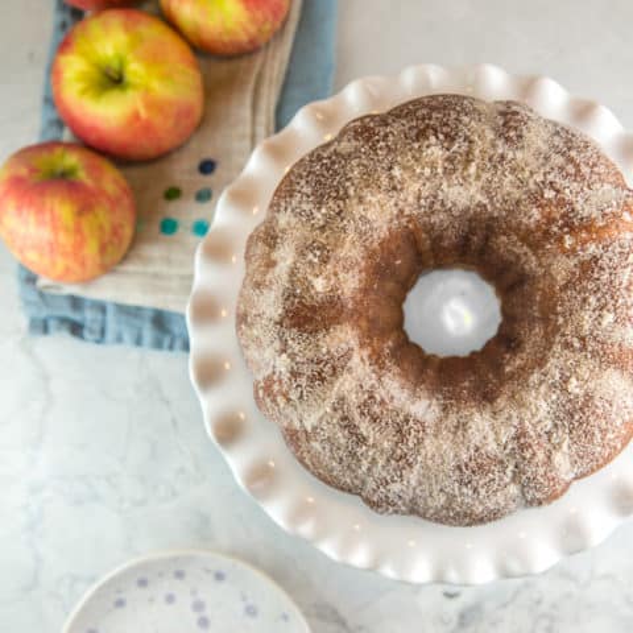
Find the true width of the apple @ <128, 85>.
7.9 centimeters
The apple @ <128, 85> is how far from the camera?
68.5 centimeters
